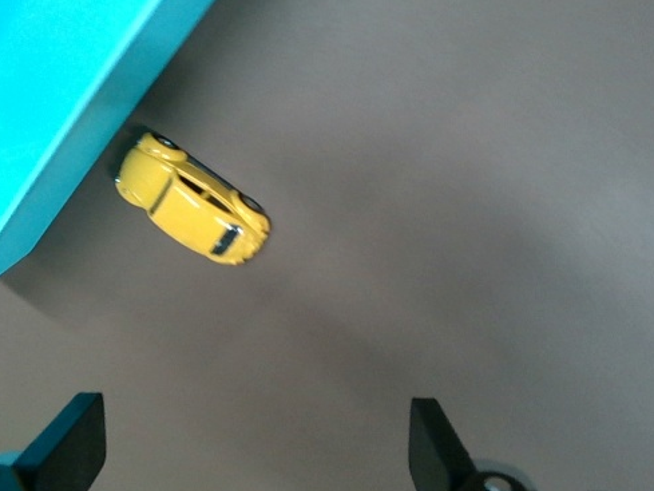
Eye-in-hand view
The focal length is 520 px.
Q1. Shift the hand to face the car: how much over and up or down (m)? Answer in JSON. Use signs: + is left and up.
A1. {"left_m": 0.052, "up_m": 0.066}

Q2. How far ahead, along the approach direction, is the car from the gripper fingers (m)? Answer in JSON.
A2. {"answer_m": 0.170}

